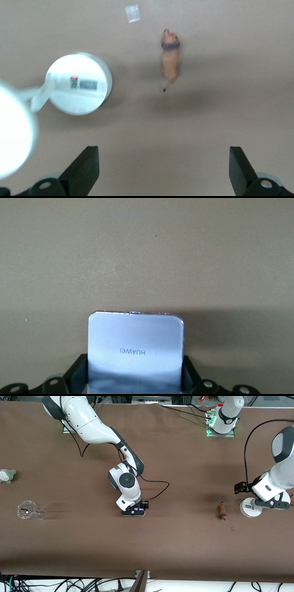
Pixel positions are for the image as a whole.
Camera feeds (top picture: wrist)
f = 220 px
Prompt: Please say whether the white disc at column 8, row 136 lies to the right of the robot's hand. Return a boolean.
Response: false

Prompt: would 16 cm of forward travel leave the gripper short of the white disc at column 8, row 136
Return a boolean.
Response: false

